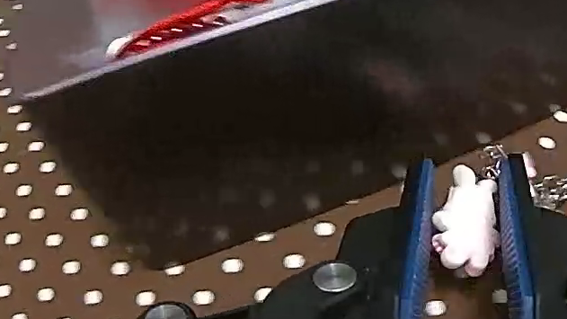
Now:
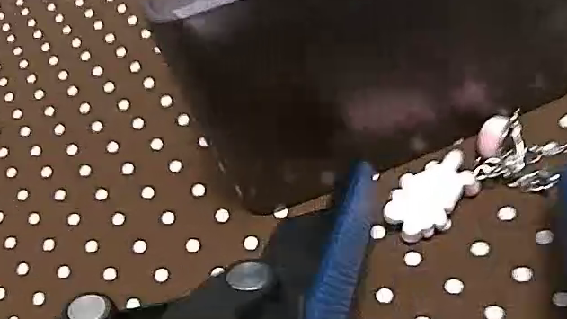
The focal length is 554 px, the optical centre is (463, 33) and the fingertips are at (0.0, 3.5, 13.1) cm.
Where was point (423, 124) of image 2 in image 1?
[319, 184]
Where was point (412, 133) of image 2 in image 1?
[307, 193]
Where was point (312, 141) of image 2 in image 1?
[201, 202]
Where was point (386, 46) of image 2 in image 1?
[278, 110]
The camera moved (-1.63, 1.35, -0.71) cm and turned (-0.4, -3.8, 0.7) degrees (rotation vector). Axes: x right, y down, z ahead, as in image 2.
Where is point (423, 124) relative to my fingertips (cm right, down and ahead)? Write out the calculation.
Same point in image 1: (319, 184)
Lens distortion: too large to triangulate
Depth ≈ 13.7 cm
Right of the camera = (x − centre x) × depth / focal length = (423 − 463) × 13.7 / 554 = -1.0 cm
Down from the camera = (y − centre y) × depth / focal length = (124 − 33) × 13.7 / 554 = 2.3 cm
Offset = (right, down, depth) − fingertips = (-1.0, 2.3, 13.7) − (0.0, 3.5, 13.1) = (-1.0, -1.2, 0.6) cm
Between the fingers? maybe
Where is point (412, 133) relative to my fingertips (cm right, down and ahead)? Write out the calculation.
Same point in image 1: (307, 193)
Lens distortion: too large to triangulate
Depth ≈ 13.8 cm
Right of the camera = (x − centre x) × depth / focal length = (412 − 463) × 13.8 / 554 = -1.3 cm
Down from the camera = (y − centre y) × depth / focal length = (133 − 33) × 13.8 / 554 = 2.5 cm
Offset = (right, down, depth) − fingertips = (-1.3, 2.5, 13.8) − (0.0, 3.5, 13.1) = (-1.3, -1.0, 0.7) cm
Between the fingers? maybe
